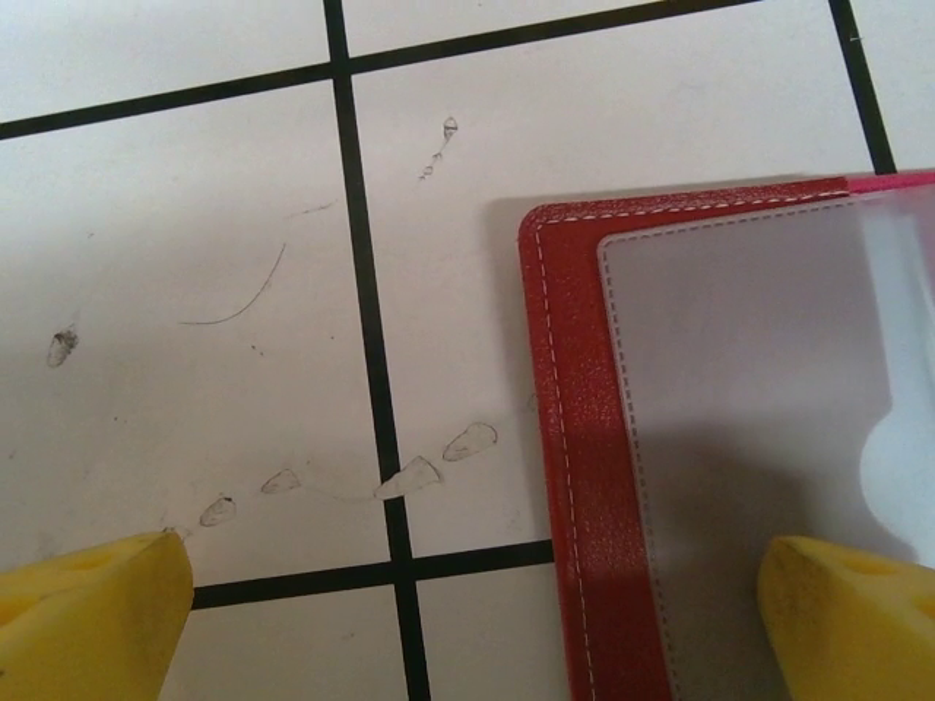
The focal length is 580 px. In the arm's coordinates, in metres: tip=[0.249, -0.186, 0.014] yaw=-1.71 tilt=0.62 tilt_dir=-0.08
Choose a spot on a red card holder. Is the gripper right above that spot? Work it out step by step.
Red card holder: at (615, 643)
Where the gripper would land: (475, 554)
Error right in the image ≈ 0.024 m
Error up in the image ≈ -0.014 m
Image right, in the arm's axes = (cos(yaw), sin(yaw)) = (cos(-1.71), sin(-1.71)) = (-0.139, -0.990)
Image up, in the arm's axes = (-sin(yaw), cos(yaw)) = (0.990, -0.139)
Move = error right * image right + error up * image up = 0.024 * (-0.139, -0.990) + (-0.014) * (0.990, -0.139) = (-0.017, -0.022) m
New position = tip + move = (0.249, -0.186) + (-0.017, -0.022) = (0.232, -0.208) m
Length of the move = sqrt((-0.017)^2 + (-0.022)^2) = 0.028 m
Lined up (within 0.02 m)? 0.028 >= 0.02, so no
